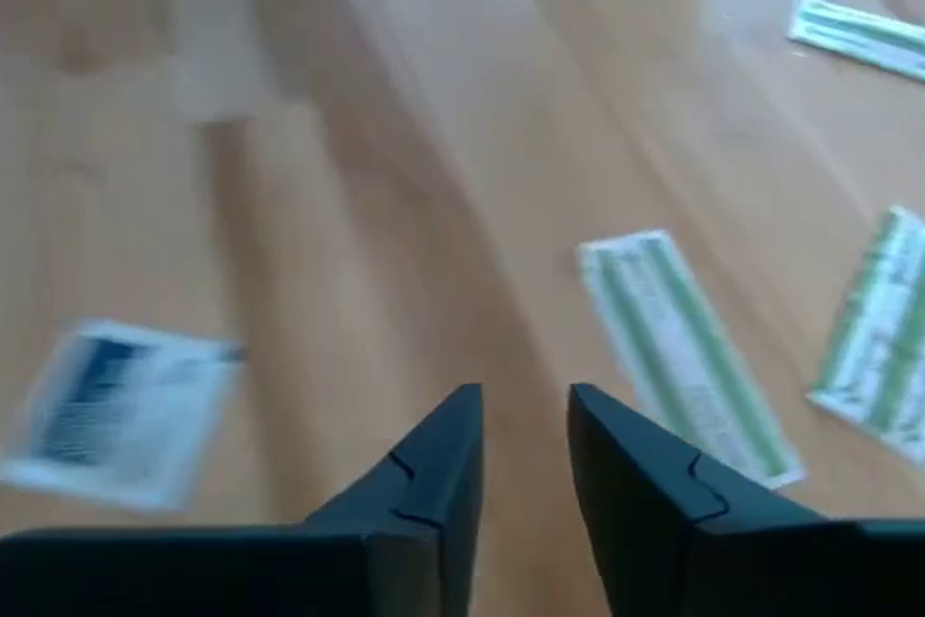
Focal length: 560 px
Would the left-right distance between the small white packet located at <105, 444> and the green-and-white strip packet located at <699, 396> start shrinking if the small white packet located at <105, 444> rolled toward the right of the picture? Yes
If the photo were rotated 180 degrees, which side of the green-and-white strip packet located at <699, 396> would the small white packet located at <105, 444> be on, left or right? Right
